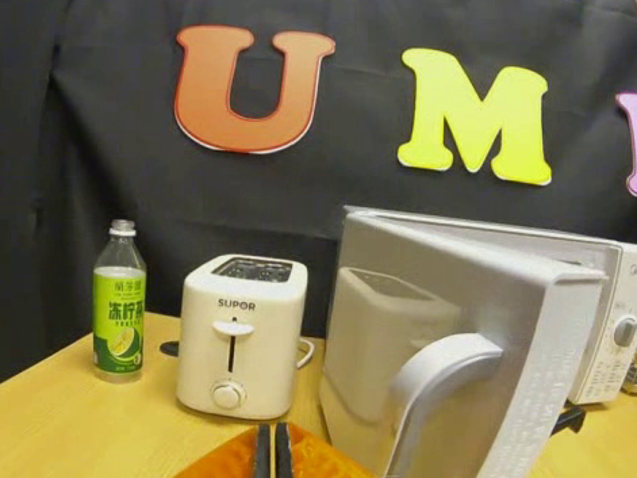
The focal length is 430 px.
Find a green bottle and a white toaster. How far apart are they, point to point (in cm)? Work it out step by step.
Green bottle: at (121, 272), depth: about 43.3 cm
White toaster: at (241, 316), depth: about 38.1 cm
Gap across the image: about 14.0 cm
Depth gap = 43.3 - 38.1 = 5.2 cm
Total distance = sqrt(gap across the image^2 + depth gap^2) = sqrt(14.0^2 + 5.2^2) = 14.9 cm
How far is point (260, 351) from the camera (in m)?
0.39
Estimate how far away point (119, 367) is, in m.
0.44
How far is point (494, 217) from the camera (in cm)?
78.3
